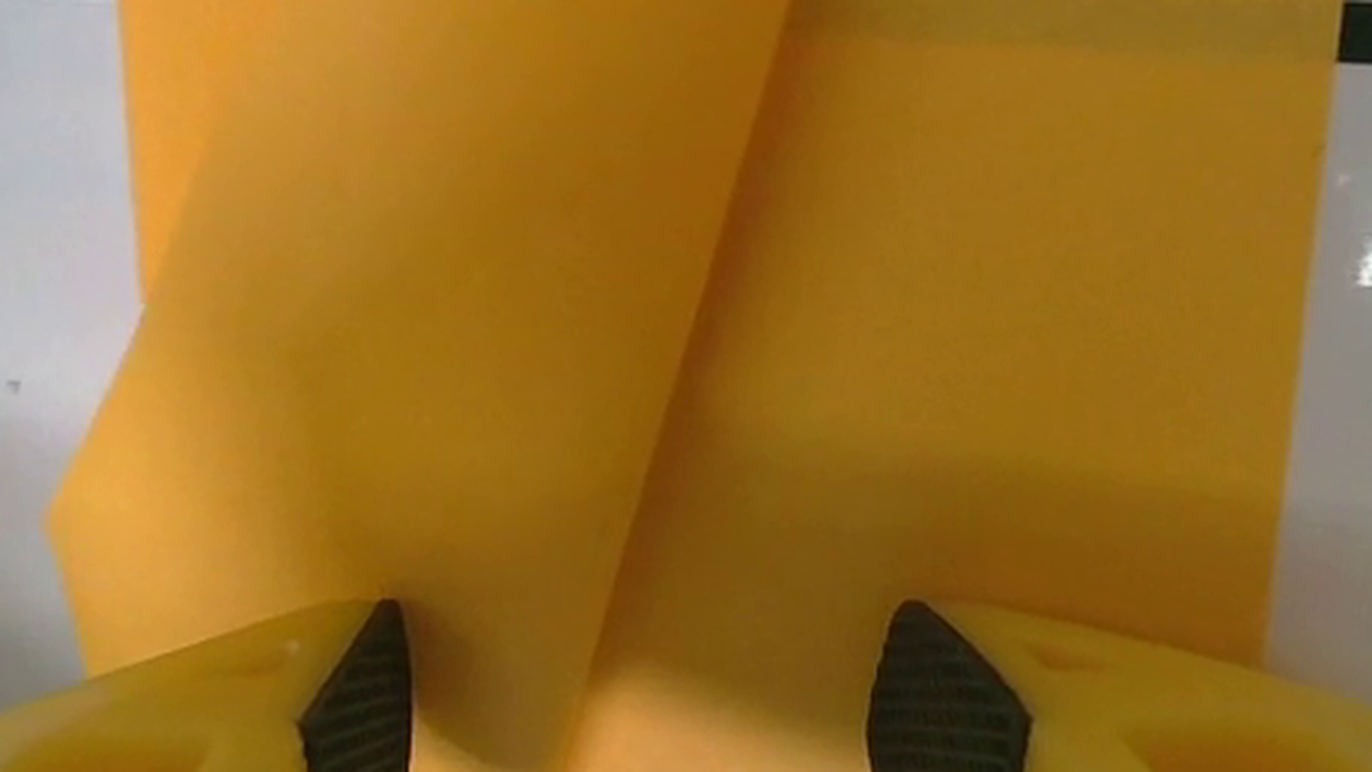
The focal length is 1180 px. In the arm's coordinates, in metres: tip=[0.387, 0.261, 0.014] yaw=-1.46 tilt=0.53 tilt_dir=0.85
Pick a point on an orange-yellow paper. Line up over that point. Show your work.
Orange-yellow paper: at (392, 386)
Spot straight below the gripper: (682, 630)
Error right in the picture ~ -0.018 m
Error up in the picture ~ 0.022 m
Picture right, in the arm's axes = (cos(yaw), sin(yaw)) = (cos(-1.46), sin(-1.46)) = (0.111, -0.994)
Picture up, in the arm's axes = (-sin(yaw), cos(yaw)) = (0.994, 0.111)
Move = error right * picture right + error up * picture up = -0.018 * (0.111, -0.994) + 0.022 * (0.994, 0.111) = (0.020, 0.020) m
Target = tip + move = (0.387, 0.261) + (0.020, 0.020) = (0.407, 0.281) m
Length of the move = sqrt(0.020**2 + 0.020**2) = 0.028 m
Already lined up (within 0.02 m)? 0.028 >= 0.02, so no
